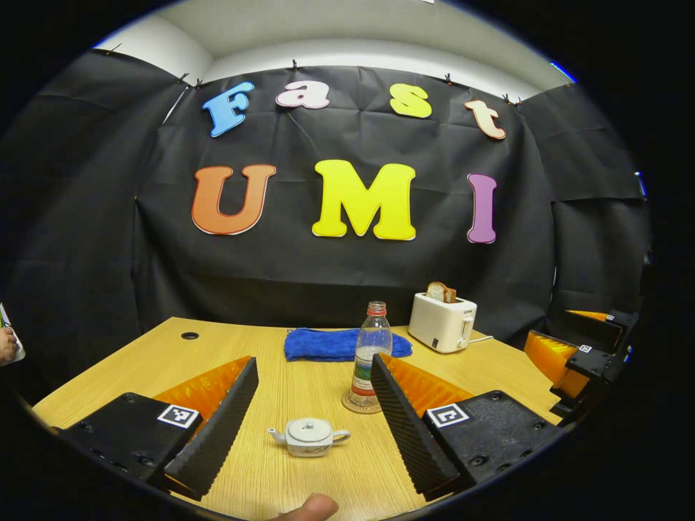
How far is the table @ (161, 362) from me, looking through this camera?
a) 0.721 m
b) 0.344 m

b) 0.344 m

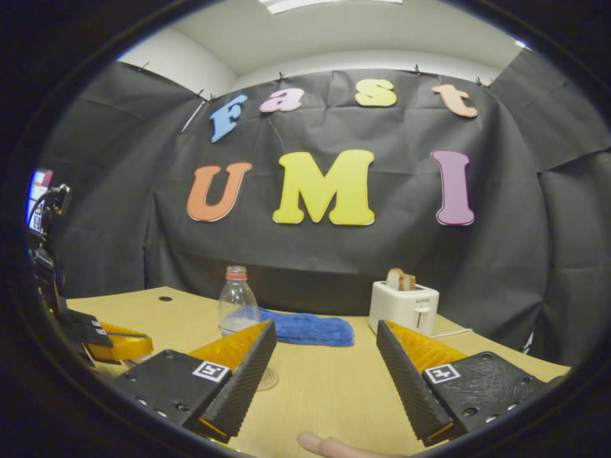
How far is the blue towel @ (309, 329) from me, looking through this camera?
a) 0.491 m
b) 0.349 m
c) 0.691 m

a) 0.491 m

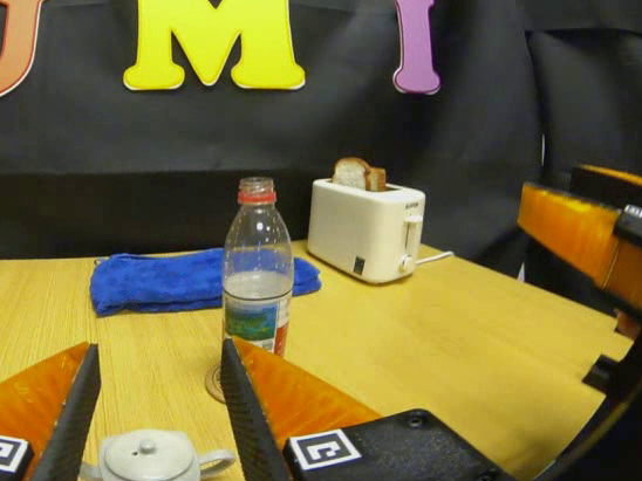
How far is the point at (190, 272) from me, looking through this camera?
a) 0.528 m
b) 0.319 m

a) 0.528 m

